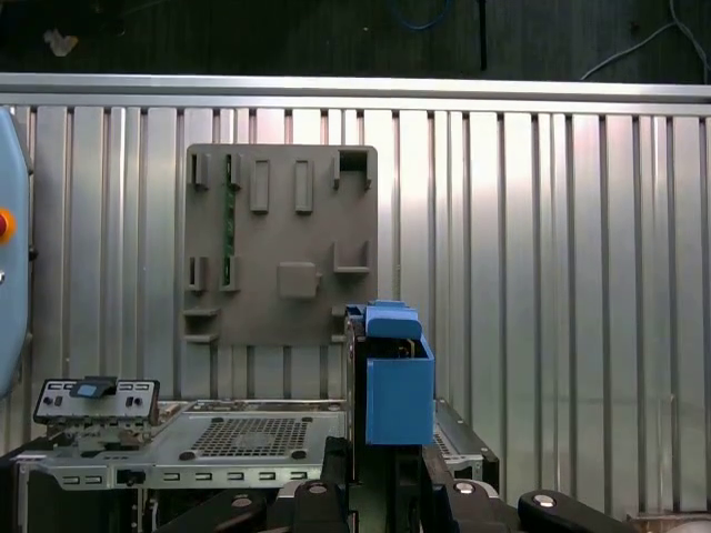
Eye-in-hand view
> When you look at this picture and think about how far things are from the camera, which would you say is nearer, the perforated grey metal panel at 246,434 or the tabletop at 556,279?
perforated grey metal panel
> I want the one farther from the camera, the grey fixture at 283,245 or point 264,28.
point 264,28
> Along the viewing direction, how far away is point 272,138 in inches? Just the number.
18.9
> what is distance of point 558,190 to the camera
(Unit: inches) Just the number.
19.4
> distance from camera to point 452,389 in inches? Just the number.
19.1
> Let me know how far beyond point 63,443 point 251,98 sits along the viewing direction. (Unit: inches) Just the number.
5.6
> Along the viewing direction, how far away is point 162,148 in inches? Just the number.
18.7
